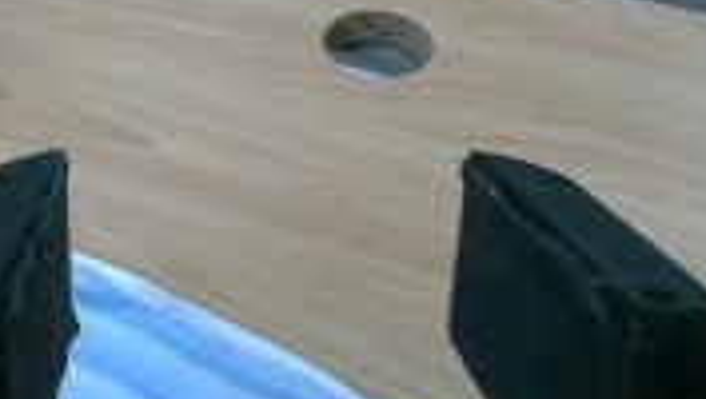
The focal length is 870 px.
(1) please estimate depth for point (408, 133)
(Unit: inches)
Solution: Approximately 14.3 inches
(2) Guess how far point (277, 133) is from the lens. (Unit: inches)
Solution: Approximately 14.0 inches
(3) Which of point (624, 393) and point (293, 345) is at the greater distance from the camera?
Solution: Point (293, 345)
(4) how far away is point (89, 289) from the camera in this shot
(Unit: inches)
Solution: Approximately 10.6 inches
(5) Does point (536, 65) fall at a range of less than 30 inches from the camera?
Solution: Yes
